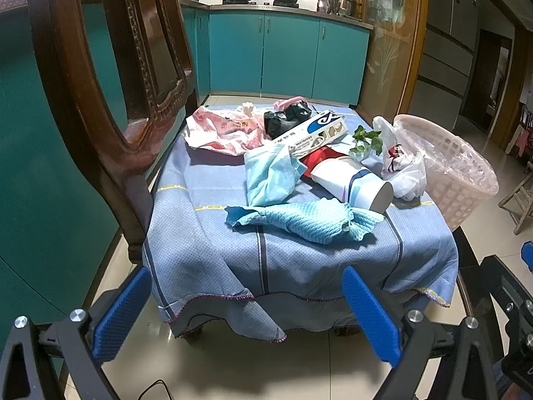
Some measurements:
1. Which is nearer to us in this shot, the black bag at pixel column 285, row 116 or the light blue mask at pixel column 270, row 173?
the light blue mask
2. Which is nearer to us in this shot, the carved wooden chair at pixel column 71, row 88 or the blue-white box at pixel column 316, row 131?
the carved wooden chair
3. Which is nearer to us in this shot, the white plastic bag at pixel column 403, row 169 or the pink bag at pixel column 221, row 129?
the white plastic bag
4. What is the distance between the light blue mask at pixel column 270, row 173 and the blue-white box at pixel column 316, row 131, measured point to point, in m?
0.104m
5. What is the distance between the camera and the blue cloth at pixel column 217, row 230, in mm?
257mm
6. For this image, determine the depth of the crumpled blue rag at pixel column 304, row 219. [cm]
23.6cm
